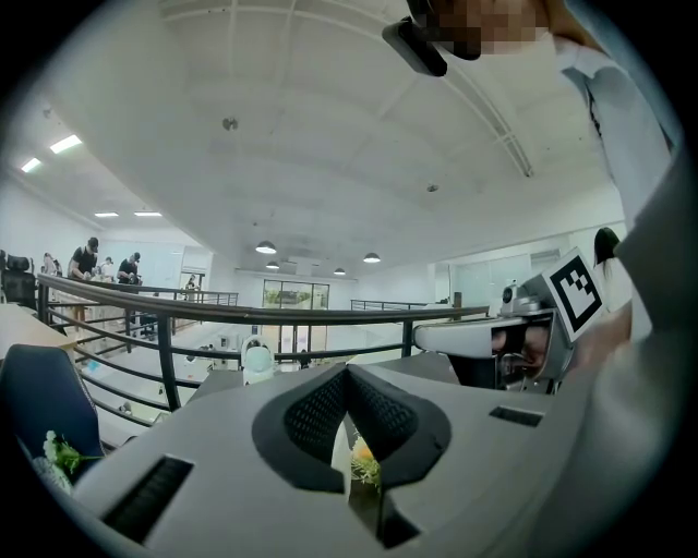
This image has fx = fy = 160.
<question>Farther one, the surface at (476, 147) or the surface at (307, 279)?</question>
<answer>the surface at (307, 279)</answer>
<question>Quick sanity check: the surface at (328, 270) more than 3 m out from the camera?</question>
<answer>yes</answer>
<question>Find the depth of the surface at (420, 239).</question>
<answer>~4.12 m</answer>
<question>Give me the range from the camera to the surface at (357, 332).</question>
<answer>~5.84 m</answer>
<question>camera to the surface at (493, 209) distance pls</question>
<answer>~2.57 m</answer>
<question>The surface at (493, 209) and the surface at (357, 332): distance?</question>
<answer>~5.41 m</answer>
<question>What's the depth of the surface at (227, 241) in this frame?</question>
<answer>~4.05 m</answer>
